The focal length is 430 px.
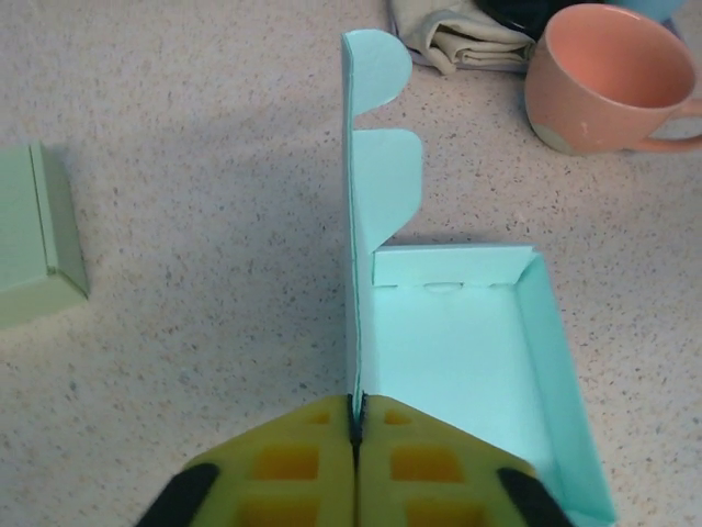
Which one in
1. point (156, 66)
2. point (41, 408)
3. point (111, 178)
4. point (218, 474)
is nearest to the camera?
point (218, 474)

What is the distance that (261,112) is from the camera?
0.361m

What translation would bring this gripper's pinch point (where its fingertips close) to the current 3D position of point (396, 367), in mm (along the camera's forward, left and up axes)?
(176, -27, -31)

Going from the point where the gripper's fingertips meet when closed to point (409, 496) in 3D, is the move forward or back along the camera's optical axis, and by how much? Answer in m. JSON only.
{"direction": "back", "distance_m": 0.036}

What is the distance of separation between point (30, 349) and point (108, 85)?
0.228m

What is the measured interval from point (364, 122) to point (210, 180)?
0.456 ft

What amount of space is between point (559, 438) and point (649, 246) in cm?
18.7

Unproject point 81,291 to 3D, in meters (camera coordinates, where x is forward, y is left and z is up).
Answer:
(0.268, 0.171, -0.018)

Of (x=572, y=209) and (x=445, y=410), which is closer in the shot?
(x=445, y=410)

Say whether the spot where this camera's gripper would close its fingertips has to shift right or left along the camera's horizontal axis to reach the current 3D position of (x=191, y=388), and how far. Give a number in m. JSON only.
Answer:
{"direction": "left", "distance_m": 0.098}

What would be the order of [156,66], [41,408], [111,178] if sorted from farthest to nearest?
[156,66], [111,178], [41,408]

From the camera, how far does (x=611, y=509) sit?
0.683 feet

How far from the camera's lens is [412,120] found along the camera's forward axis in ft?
1.223

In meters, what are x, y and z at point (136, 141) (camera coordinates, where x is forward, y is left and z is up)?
(0.336, 0.170, 0.096)

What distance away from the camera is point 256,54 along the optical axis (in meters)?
0.393

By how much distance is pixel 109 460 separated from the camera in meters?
0.236

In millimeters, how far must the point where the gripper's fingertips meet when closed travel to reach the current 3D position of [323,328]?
190

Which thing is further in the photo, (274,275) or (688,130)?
(688,130)

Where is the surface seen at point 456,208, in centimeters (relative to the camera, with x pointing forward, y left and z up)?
(33.5, -8.3, 4.3)

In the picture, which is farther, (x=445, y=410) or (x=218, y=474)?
(x=445, y=410)

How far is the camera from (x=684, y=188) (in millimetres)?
366

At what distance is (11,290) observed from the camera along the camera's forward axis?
23.7 cm

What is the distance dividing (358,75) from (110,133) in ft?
0.880

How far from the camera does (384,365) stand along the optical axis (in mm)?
270

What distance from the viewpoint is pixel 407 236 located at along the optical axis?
1.046 feet

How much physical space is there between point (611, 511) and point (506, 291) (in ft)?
0.440

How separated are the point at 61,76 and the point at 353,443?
1.393 feet
